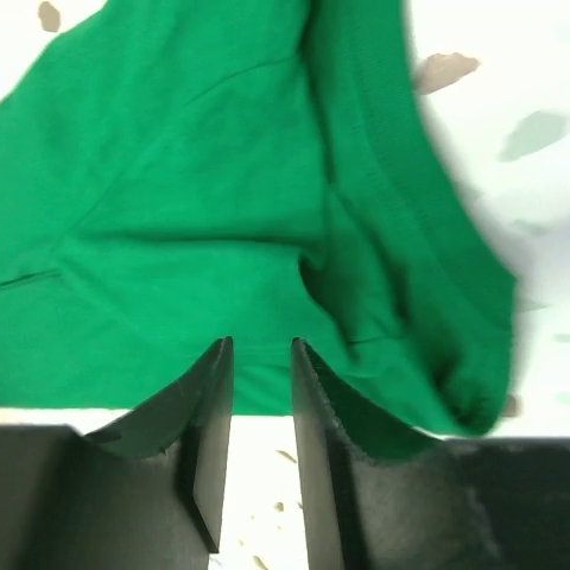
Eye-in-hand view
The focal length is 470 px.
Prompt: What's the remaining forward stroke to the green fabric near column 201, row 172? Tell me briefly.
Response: 9.5 cm ahead.

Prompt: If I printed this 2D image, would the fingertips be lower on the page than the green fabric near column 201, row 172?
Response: Yes.

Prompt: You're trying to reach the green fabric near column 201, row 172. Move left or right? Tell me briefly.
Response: Hmm, left.

